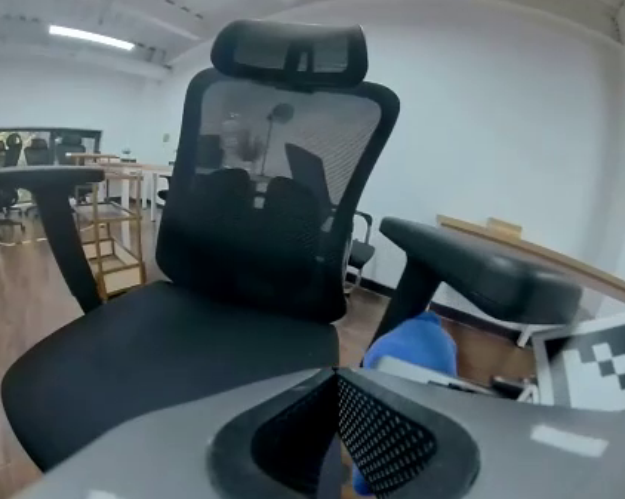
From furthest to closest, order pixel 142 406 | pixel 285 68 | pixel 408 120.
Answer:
pixel 408 120 > pixel 285 68 > pixel 142 406

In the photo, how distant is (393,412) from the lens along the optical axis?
59mm

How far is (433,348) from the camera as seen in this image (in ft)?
0.532

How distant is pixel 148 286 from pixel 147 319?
0.464 ft

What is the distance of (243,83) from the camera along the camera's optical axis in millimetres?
468

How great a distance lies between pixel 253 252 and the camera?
480 millimetres

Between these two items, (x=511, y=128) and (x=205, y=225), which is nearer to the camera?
(x=205, y=225)

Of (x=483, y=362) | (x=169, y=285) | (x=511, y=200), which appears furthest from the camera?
(x=511, y=200)

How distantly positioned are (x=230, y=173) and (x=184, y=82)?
382.9 cm

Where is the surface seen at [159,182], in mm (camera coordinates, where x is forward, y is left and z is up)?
(2739, 2115, 930)

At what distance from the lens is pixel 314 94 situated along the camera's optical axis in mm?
457

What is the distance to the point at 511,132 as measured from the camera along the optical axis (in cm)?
113.0

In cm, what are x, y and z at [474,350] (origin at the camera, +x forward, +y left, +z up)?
(116.4, -105.4, -65.6)

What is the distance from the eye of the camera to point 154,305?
419mm

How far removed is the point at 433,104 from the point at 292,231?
1.674 meters

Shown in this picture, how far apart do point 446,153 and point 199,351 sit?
1.793 metres

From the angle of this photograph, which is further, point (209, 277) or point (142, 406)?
point (209, 277)

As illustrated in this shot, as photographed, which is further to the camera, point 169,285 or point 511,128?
point 511,128

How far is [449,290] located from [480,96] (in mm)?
1487

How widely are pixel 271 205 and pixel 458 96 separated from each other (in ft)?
5.700

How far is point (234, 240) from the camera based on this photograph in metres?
0.481

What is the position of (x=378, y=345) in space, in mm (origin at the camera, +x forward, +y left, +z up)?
(189, -60, -89)

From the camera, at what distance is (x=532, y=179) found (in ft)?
3.632
